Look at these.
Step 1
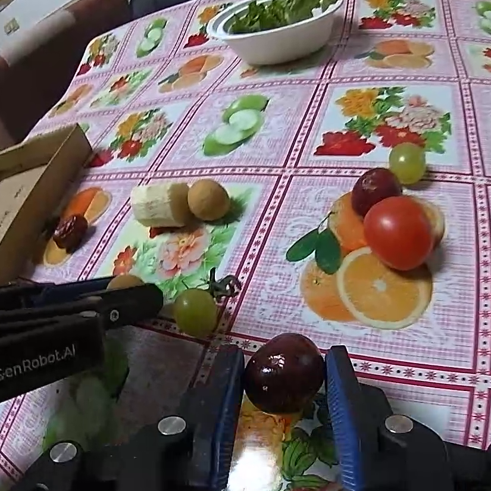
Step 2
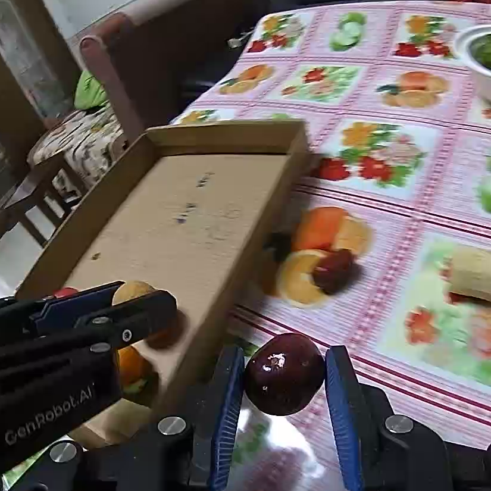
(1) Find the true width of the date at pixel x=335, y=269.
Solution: The date at pixel x=335, y=269 is approximately 0.030 meters in width.
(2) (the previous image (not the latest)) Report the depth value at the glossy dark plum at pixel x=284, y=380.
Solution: The glossy dark plum at pixel x=284, y=380 has a depth from the camera of 0.108 meters.
